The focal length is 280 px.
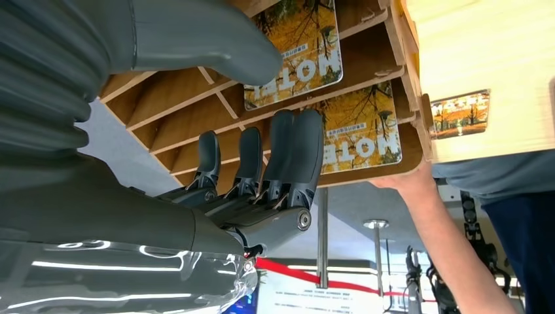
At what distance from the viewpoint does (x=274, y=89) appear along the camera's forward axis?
0.135m

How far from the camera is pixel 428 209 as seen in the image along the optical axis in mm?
437

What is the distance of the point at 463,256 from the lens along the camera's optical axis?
0.462 meters

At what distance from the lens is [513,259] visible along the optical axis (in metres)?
0.651

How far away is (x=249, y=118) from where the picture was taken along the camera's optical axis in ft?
0.548

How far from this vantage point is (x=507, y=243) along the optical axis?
0.675 metres

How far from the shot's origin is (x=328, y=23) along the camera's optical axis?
12.3 cm

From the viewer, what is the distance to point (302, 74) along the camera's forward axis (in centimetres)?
12.7

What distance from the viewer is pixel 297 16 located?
0.131 meters

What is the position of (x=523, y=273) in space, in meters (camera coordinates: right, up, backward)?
(0.540, -0.247, -0.610)

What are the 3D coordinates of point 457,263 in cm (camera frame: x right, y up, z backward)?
(30.0, -17.0, -46.3)
